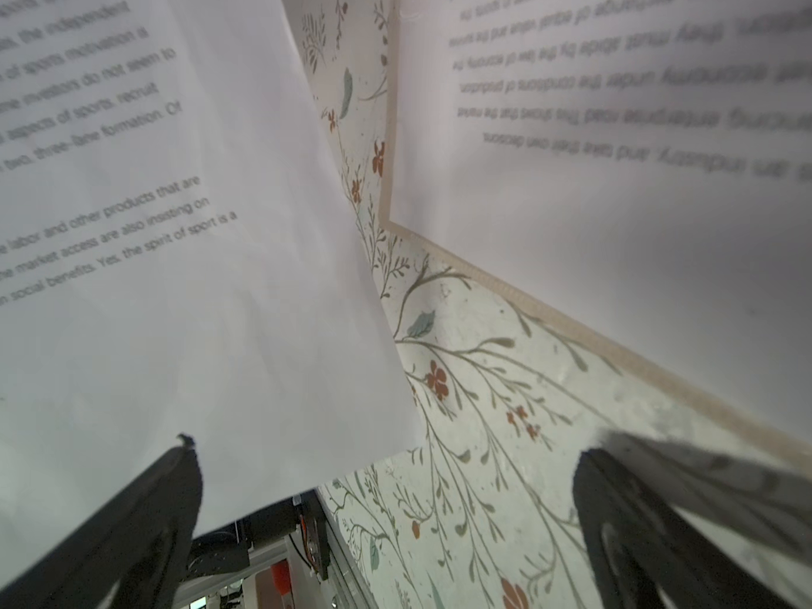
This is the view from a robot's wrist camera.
How much lateral travel brings the tool tip in line with the sheet located at x=101, y=282? In centimetres, please. 8.7 cm left
Is the gripper going to be short of the sheet located at x=101, y=282 even after moving 6 cm in the direction it points? no
